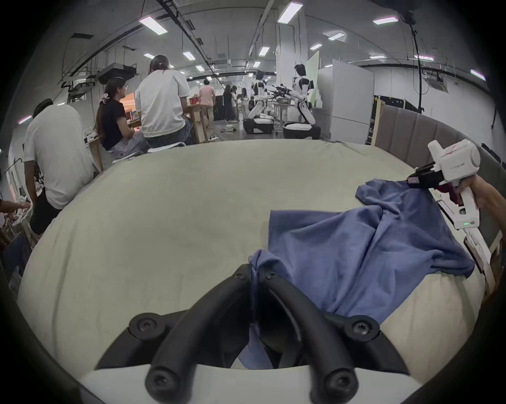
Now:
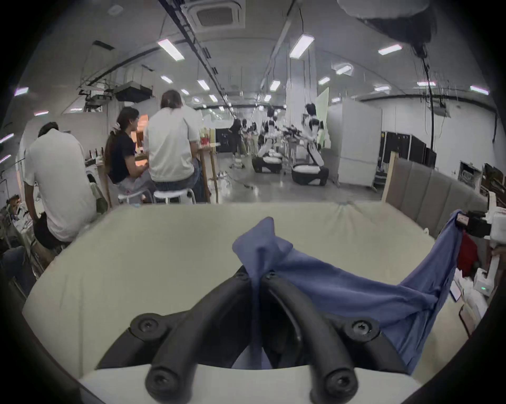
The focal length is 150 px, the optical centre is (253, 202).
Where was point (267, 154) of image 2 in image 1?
[258, 116]
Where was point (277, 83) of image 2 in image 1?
[266, 49]
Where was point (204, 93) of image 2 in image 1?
[190, 64]
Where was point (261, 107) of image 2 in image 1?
[250, 74]
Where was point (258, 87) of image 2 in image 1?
[247, 54]
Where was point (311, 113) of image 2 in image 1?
[301, 74]
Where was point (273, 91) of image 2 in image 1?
[262, 56]
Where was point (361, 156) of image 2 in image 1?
[352, 115]
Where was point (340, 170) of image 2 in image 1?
[332, 129]
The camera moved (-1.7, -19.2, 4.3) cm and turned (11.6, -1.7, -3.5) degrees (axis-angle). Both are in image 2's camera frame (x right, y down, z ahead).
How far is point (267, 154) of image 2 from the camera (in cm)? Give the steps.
Same point in image 1: (258, 116)
Lens distortion: too large to triangulate
Estimated depth ≈ 372.4 cm
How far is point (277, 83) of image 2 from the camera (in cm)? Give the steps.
Same point in image 1: (266, 49)
Lens distortion: too large to triangulate
Estimated depth ≈ 510.4 cm
